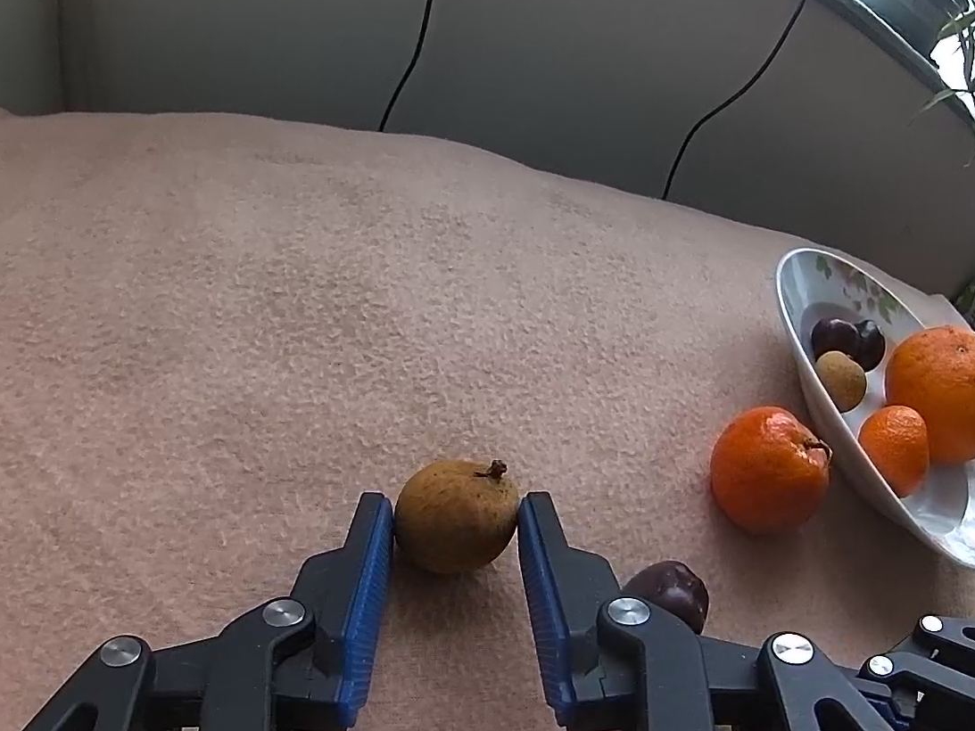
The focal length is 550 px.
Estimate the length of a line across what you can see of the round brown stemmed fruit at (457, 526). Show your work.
Physical size ≈ 2.6 cm
Edges: (457, 459), (457, 574)
Apparent size = 574 - 459 = 115 px
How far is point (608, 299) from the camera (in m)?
0.209
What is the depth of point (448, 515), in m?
0.113
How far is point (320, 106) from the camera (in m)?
0.355
